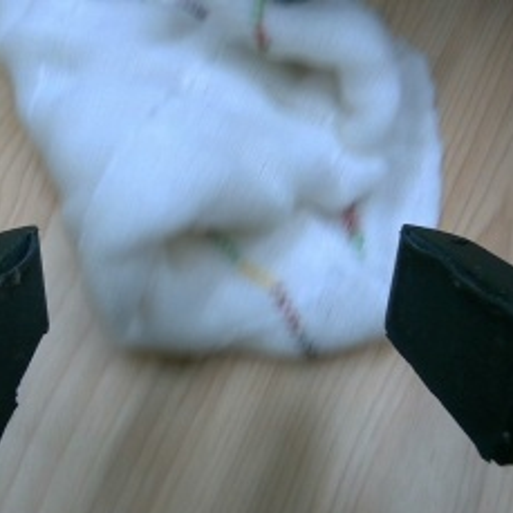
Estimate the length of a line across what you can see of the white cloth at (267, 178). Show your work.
True size: about 12.4 cm
Opposite edges: (54, 178), (437, 178)
Size in pixels = 437 - 54 = 383 px
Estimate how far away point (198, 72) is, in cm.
15.3
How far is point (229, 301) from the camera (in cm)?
12.8
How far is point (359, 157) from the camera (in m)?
0.148
